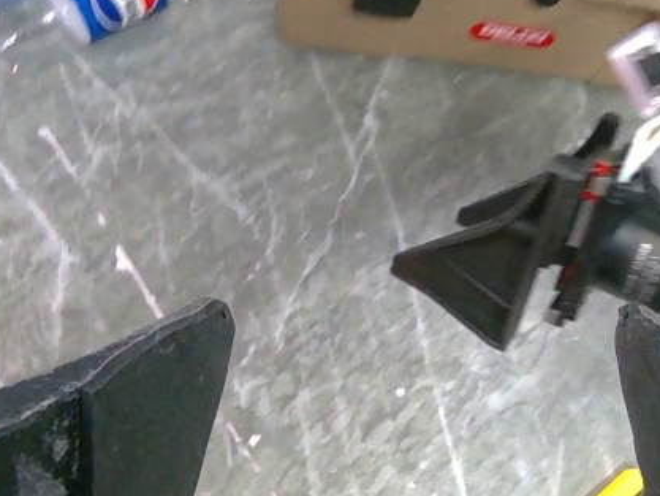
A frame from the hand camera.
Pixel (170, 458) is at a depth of 125mm.
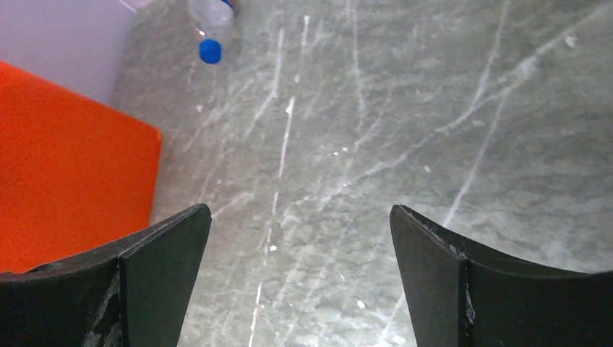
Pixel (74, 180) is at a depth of 399mm.
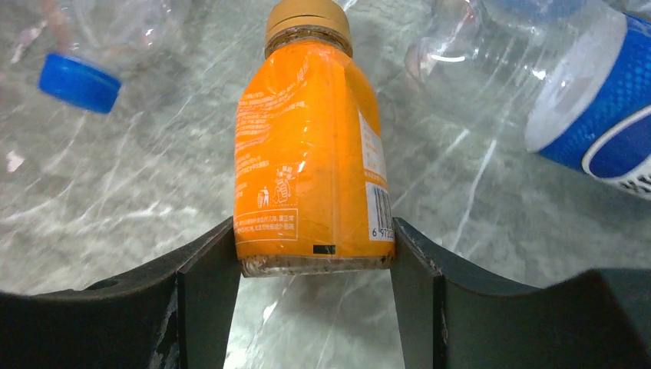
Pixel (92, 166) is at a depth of 193mm.
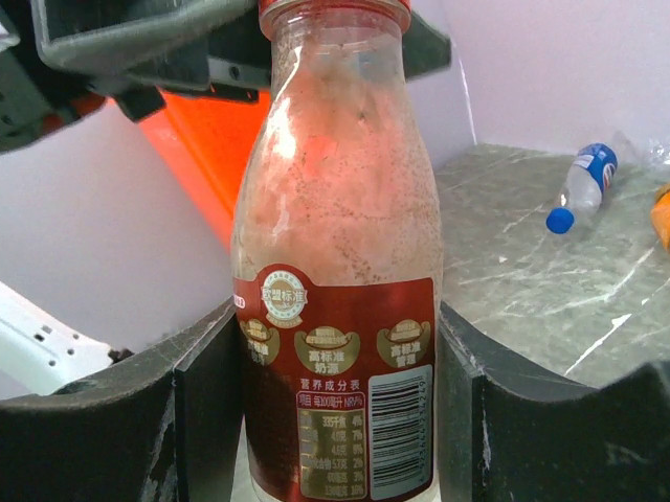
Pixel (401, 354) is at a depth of 105mm.
